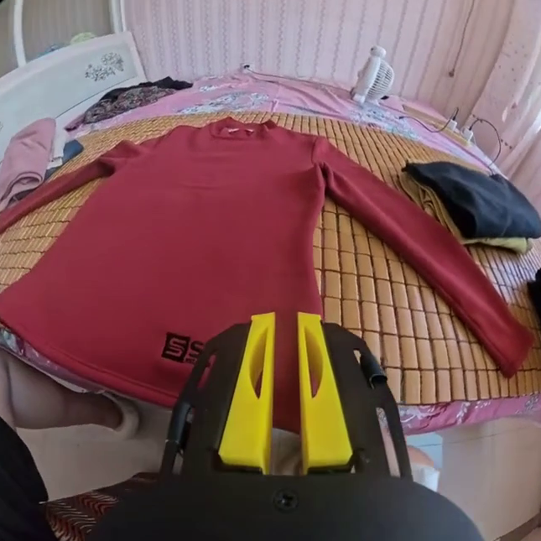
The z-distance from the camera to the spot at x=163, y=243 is 29.1 centimetres.
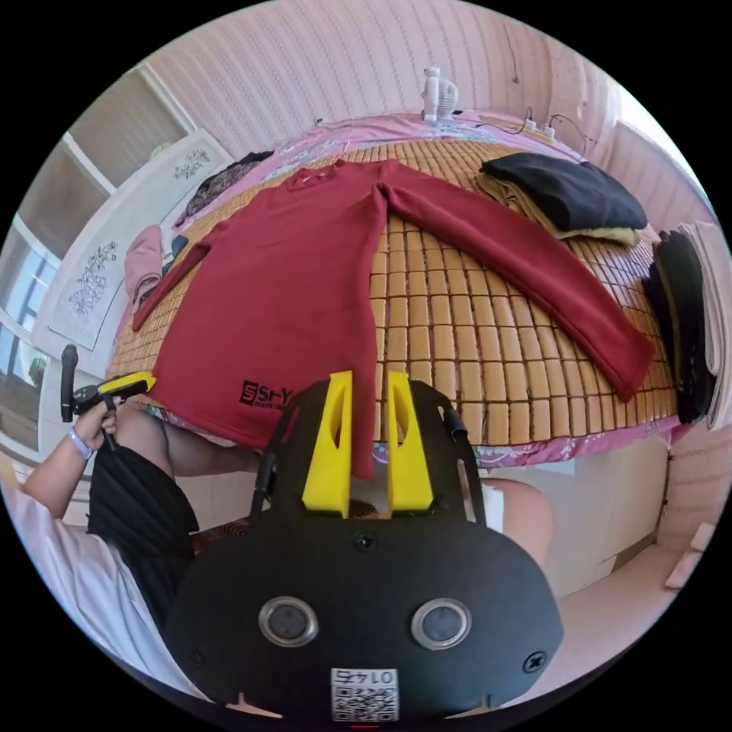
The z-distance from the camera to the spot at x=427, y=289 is 21.7 centimetres.
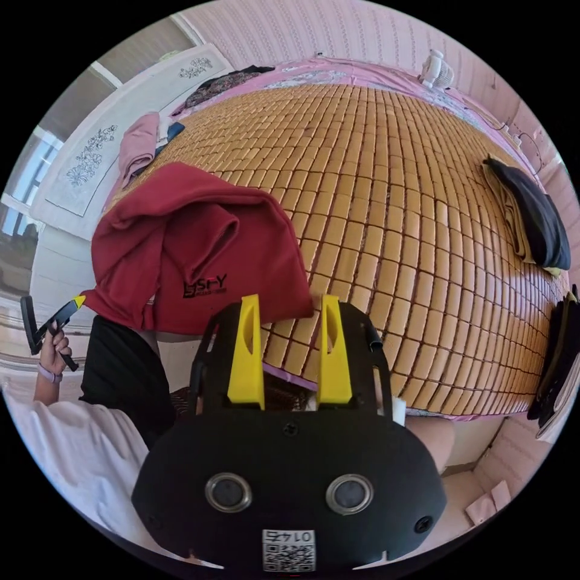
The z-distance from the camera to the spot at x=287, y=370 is 17.0 centimetres.
